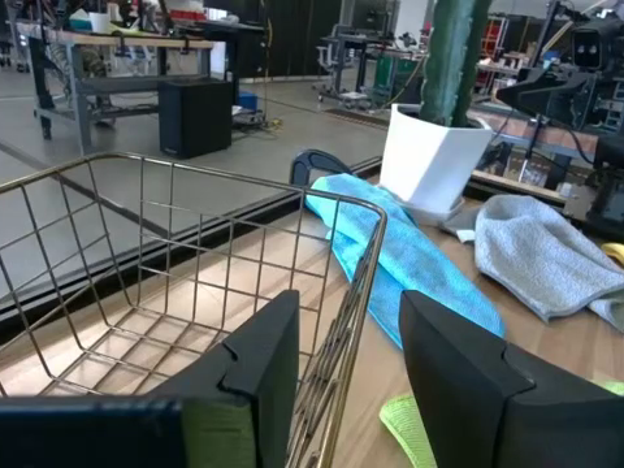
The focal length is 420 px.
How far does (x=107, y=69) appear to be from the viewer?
324.6cm

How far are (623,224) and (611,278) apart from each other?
20.2 cm

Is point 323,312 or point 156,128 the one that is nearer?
point 323,312

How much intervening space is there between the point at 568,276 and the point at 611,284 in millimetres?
40

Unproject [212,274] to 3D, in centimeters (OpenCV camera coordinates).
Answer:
(-9.5, 3.9, 40.4)

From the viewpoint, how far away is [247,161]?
125.87 inches

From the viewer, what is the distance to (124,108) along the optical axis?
3.497 meters

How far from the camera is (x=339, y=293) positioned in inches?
15.84

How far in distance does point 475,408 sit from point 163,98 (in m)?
3.505

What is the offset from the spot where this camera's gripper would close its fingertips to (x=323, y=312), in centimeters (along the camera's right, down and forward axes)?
(-0.2, 4.9, 26.2)

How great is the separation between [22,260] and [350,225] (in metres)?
1.933

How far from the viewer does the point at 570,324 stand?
15.65 inches

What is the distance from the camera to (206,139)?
3.399 metres

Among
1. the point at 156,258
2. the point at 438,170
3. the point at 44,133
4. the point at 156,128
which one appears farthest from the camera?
the point at 156,128

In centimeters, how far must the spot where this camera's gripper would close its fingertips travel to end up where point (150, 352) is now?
24.3

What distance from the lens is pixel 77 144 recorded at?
10.283 feet

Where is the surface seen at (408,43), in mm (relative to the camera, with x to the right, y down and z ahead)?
(1075, -2116, 4660)

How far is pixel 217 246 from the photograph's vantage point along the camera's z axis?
1.479 ft

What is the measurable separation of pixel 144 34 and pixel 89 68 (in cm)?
50.3

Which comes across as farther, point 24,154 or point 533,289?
point 24,154

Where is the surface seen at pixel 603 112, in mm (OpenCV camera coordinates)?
(338, -141, 479)

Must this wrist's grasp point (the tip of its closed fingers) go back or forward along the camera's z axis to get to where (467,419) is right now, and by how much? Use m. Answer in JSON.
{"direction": "back", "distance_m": 0.040}

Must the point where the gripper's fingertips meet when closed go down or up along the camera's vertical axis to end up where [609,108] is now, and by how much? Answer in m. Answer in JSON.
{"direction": "up", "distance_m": 0.164}

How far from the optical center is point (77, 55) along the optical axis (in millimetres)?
2883

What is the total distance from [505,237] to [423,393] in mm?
433

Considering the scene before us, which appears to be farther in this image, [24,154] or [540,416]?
[24,154]

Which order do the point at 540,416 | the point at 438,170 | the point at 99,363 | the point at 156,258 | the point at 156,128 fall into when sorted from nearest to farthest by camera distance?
1. the point at 540,416
2. the point at 99,363
3. the point at 156,258
4. the point at 438,170
5. the point at 156,128
